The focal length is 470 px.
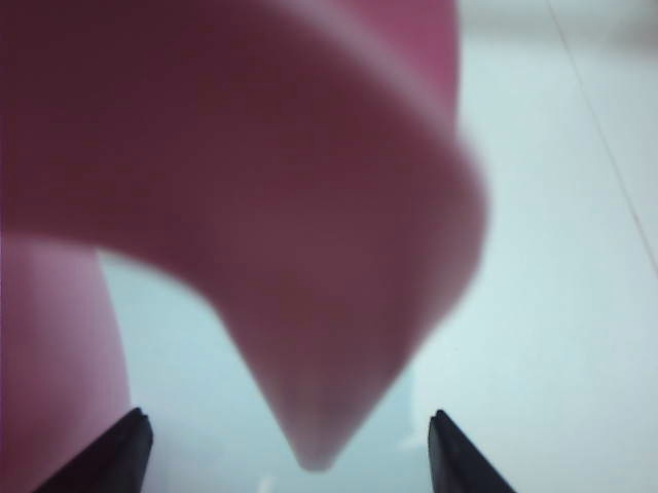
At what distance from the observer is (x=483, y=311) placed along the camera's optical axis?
24.2cm

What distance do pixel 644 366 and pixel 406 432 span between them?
4.83 inches

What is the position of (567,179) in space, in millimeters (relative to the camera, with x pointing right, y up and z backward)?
(150, 42, -303)

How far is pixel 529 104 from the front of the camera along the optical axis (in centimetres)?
34.9

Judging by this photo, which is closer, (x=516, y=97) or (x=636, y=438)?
(x=636, y=438)

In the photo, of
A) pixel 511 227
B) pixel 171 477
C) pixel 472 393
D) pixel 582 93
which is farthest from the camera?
pixel 582 93

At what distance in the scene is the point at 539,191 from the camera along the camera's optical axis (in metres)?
0.295

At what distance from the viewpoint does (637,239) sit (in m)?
0.274

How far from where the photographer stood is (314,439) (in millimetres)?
203

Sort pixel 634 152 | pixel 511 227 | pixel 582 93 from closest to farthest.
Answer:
pixel 511 227, pixel 634 152, pixel 582 93

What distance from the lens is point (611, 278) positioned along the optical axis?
0.843ft

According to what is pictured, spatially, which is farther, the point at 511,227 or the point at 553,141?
the point at 553,141

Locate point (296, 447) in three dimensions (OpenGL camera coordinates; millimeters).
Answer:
(-16, -86, -200)

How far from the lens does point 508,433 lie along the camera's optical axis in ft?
0.675

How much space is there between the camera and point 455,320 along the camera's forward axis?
0.239 metres

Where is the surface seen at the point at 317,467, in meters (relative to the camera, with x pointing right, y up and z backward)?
(-0.007, -0.093, -0.195)

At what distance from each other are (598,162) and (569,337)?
0.140 meters

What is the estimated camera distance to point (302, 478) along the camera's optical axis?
0.192 meters

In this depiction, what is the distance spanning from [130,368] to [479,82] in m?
0.312

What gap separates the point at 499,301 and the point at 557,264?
4.5cm

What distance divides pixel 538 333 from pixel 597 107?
209 mm

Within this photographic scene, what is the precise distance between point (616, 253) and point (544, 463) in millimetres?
133

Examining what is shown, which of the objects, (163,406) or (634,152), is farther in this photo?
(634,152)
